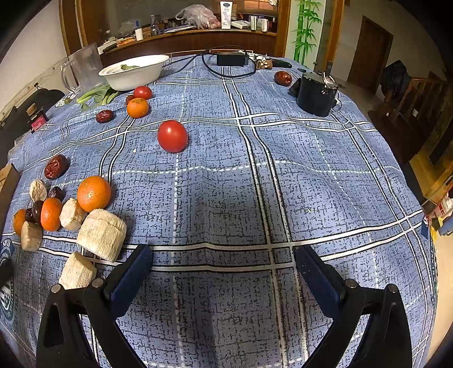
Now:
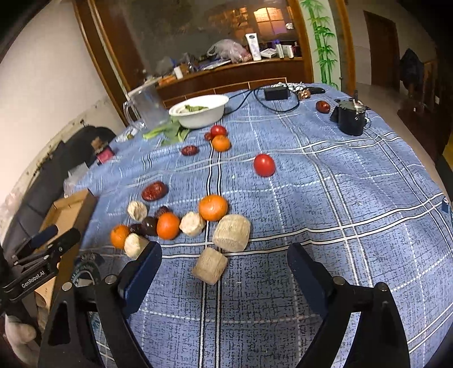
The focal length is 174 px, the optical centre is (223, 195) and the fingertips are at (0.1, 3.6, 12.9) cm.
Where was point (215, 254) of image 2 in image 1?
[75, 265]
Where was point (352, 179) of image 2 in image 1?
[303, 171]
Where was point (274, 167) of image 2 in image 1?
[187, 140]
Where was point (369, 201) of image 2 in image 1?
[325, 209]
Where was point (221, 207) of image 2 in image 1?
[97, 195]
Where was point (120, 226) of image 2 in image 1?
[20, 211]
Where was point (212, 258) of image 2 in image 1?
[72, 271]
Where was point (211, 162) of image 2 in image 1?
[118, 131]
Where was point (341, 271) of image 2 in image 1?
[258, 318]
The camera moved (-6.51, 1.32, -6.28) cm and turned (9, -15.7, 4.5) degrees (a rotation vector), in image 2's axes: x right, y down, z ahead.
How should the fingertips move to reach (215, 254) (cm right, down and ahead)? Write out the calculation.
Same point in image 1: (75, 265)
Lens distortion: too large to triangulate
Depth by eye ~ 15.7 cm
Right of the camera ~ -0.8 cm
Down from the camera ~ 5.5 cm
From the fingertips = (right, down, depth) - fingertips = (-0.8, 5.5, 15.7) - (0.1, 3.6, 12.9) = (-0.9, 1.9, 2.8) cm
Is that point where the fingertips would close? no
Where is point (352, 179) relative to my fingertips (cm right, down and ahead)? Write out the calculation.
Same point in image 1: (303, 171)
Lens distortion: too large to triangulate
Depth by eye ~ 18.3 cm
Right of the camera ~ 17.1 cm
Down from the camera ~ -2.1 cm
From the fingertips = (right, down, depth) - fingertips = (17.1, -2.1, 18.3) - (0.1, 3.6, 12.9) = (17.0, -5.7, 5.4) cm
Is that point where the fingertips would close? no
